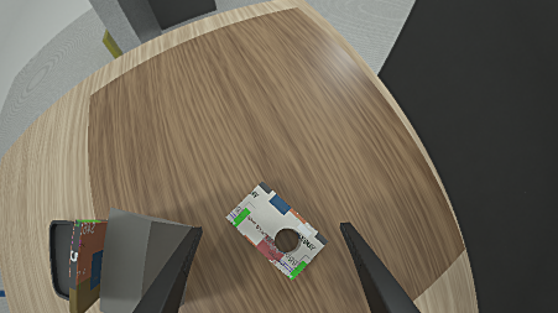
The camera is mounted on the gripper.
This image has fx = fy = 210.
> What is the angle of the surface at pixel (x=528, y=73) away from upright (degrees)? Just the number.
0
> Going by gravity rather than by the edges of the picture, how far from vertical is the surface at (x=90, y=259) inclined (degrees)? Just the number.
24
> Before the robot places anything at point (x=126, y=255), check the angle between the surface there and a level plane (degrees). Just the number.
0
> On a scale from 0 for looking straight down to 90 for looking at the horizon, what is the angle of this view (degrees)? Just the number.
21
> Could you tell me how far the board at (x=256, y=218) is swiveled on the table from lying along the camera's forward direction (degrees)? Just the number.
50
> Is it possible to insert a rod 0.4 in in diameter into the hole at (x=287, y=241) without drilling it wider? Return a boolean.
True
